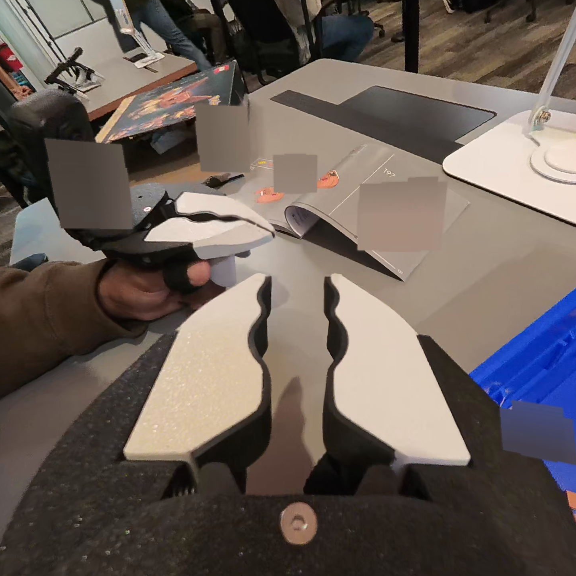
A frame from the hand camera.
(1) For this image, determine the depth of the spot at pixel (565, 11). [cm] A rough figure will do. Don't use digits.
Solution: Two hundred sixty-four centimetres
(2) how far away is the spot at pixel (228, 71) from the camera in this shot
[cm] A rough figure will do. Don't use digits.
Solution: Sixty-five centimetres
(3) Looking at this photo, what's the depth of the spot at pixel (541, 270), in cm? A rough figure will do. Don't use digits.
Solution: Twenty-six centimetres
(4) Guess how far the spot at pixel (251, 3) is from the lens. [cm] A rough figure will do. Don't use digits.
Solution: One hundred ninety-two centimetres
